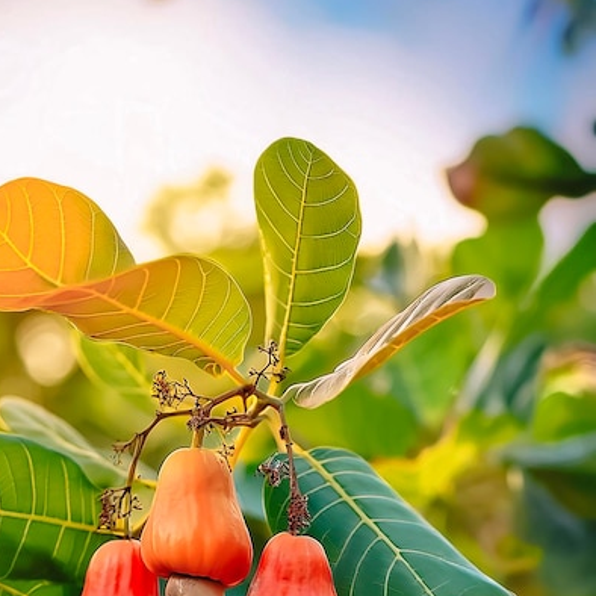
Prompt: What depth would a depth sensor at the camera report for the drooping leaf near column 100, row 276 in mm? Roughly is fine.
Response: From the lens, the drooping leaf near column 100, row 276 is about 590 mm away.

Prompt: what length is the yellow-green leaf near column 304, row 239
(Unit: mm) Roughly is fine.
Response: The longest measurement of the yellow-green leaf near column 304, row 239 is around 92 mm.

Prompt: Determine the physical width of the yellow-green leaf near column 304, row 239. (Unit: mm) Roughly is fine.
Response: The breadth of the yellow-green leaf near column 304, row 239 is about 41 mm.

